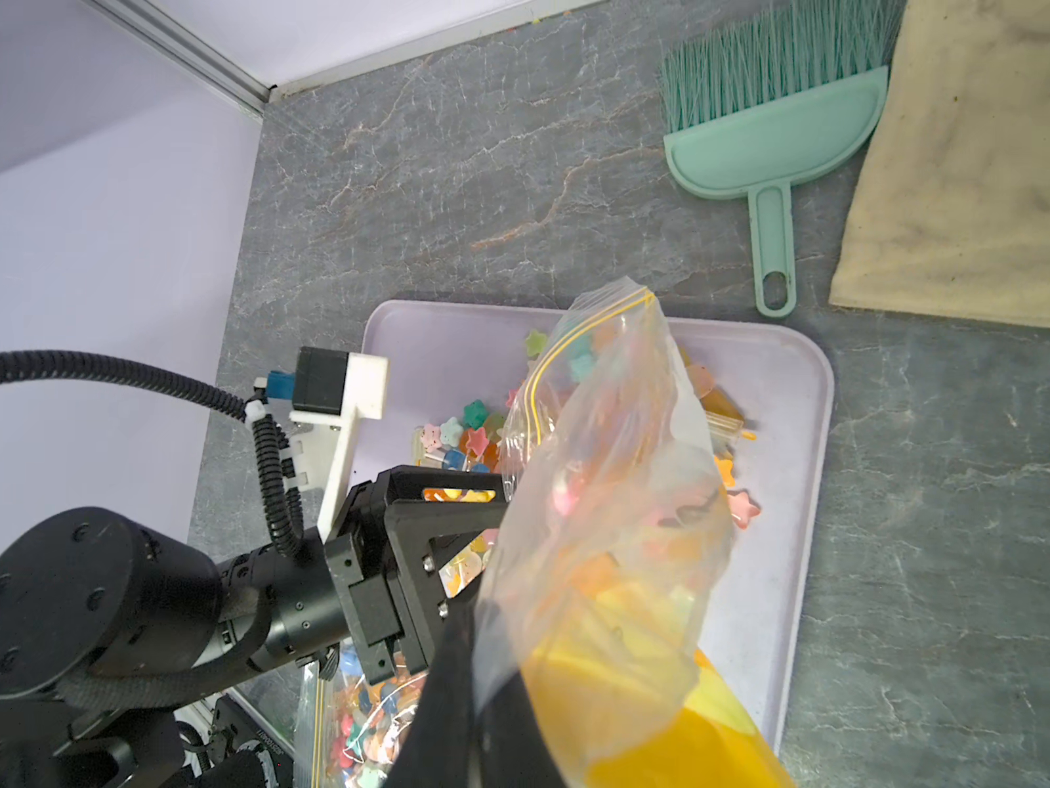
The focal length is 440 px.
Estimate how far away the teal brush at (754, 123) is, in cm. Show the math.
Physical span ≈ 13.3 cm
Opposite edges: (660, 81), (841, 162)
Span in pixels = √((841 − 660)² + (162 − 81)²) = 198 px
Depth = focal length × physical span ÷ span in pixels = 440 × 13.3 ÷ 198 = 29.6 cm
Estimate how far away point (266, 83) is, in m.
0.62
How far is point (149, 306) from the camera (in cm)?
59.1
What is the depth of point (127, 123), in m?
0.54
